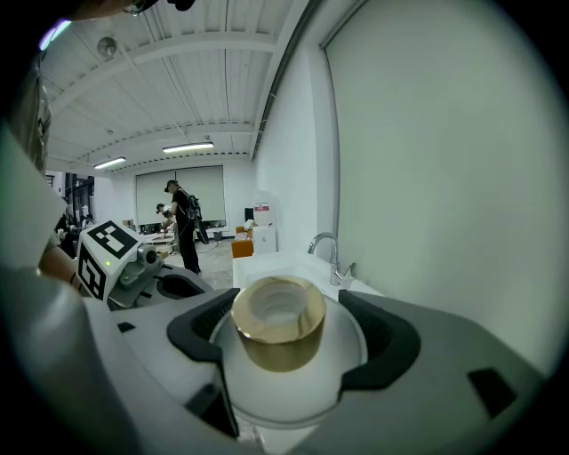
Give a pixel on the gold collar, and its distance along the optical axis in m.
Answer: (276,333), 0.060 meters
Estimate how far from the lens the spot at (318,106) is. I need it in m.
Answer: about 0.681 meters
